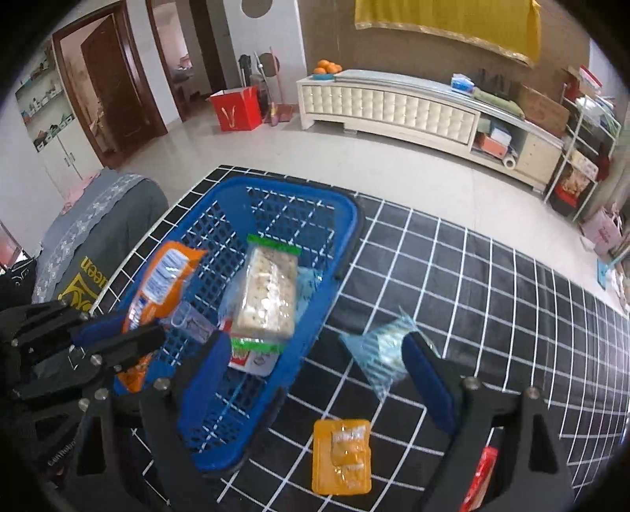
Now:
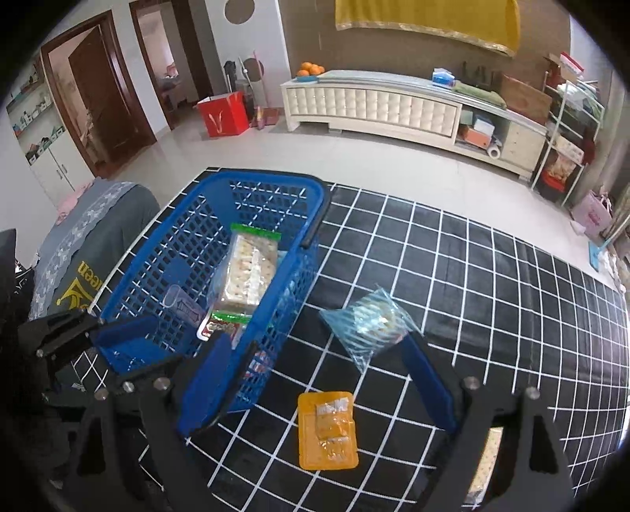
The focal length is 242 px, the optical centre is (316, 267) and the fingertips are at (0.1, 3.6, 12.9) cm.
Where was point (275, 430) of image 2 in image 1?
[289, 455]
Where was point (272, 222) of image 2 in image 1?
[292, 234]
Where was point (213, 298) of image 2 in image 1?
[226, 315]
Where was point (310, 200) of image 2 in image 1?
[340, 220]
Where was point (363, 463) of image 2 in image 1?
[375, 489]
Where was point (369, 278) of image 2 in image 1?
[391, 300]
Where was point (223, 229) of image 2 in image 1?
[237, 237]
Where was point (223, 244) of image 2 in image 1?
[236, 253]
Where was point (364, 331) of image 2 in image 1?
[388, 361]
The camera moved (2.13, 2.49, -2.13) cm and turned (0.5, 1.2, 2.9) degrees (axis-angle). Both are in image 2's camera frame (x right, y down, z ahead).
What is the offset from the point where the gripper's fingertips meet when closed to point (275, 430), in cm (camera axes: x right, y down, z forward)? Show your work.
Same point in image 1: (289, 455)
Lens distortion: too large to triangulate
Estimated depth: about 21.7 cm
Right of the camera: about -4.4 cm
Down from the camera: about 17.9 cm
From the fingertips = (right, down, depth) - fingertips = (-4.4, 17.9, 21.7) - (0.1, 3.6, 12.9) = (-4.5, 14.3, 8.8) cm
Between the fingers? no
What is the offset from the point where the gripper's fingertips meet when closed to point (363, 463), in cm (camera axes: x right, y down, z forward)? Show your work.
Same point in image 1: (375, 489)
Lens distortion: too large to triangulate
Estimated depth: about 18.6 cm
Right of the camera: about 4.9 cm
Down from the camera: about 20.5 cm
From the fingertips = (right, down, depth) - fingertips = (4.9, 20.5, 18.6) - (0.1, 3.6, 12.9) = (4.8, 16.9, 5.7) cm
Between the fingers? no
